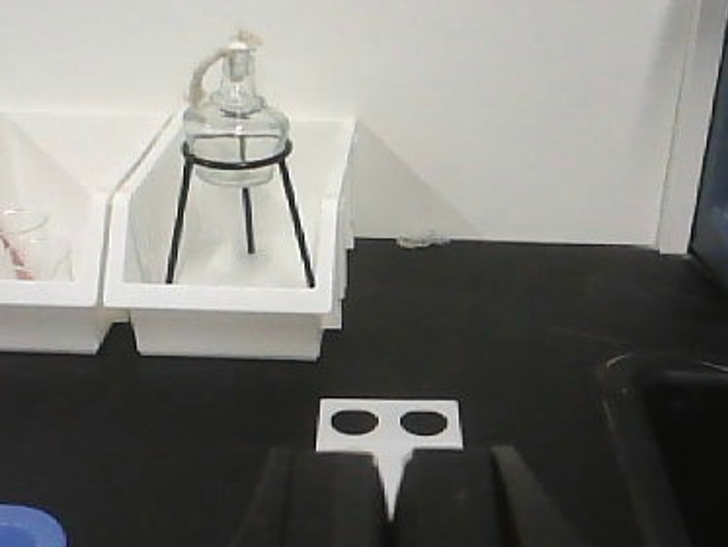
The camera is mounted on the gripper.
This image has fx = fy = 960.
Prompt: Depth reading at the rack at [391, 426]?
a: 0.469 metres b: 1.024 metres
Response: a

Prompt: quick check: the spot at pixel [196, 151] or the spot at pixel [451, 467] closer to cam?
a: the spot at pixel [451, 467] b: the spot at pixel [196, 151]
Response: a

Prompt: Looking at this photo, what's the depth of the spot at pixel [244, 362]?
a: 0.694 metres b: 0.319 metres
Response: a

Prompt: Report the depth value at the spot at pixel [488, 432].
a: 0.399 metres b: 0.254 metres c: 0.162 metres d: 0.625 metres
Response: d

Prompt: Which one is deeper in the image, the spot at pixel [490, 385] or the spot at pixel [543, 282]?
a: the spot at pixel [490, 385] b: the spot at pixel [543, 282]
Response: b

